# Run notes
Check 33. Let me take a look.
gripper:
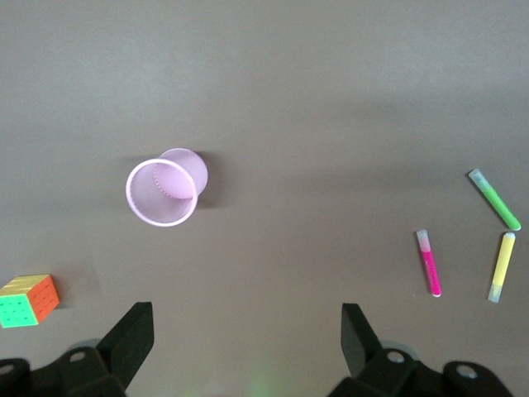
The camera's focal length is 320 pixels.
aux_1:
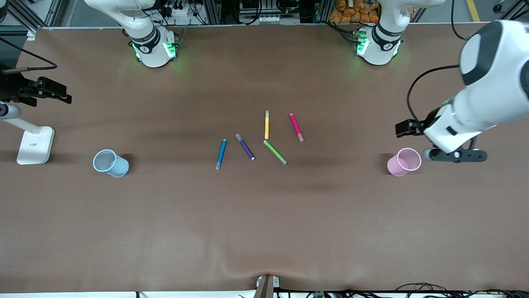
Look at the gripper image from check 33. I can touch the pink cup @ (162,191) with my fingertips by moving 15.1 cm to the left, 4.9 cm up and 33.8 cm forward.
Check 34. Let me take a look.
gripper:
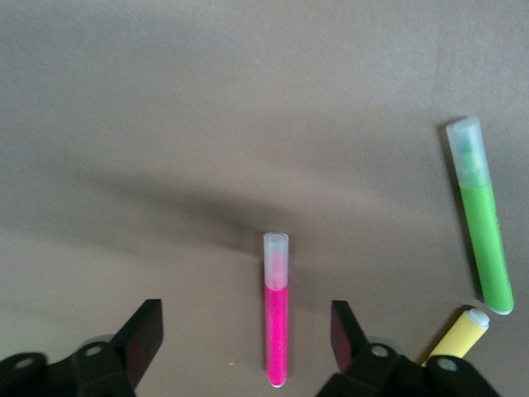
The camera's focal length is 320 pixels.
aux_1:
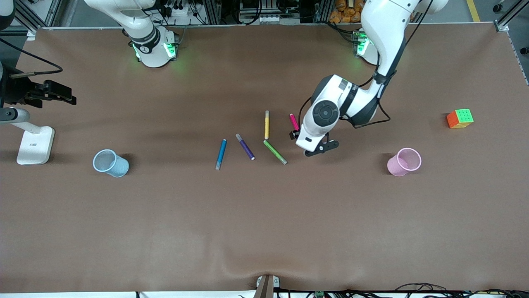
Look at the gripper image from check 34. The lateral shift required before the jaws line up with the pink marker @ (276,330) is 1.7 cm to the right.
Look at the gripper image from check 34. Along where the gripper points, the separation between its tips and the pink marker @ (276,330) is 5.9 cm.
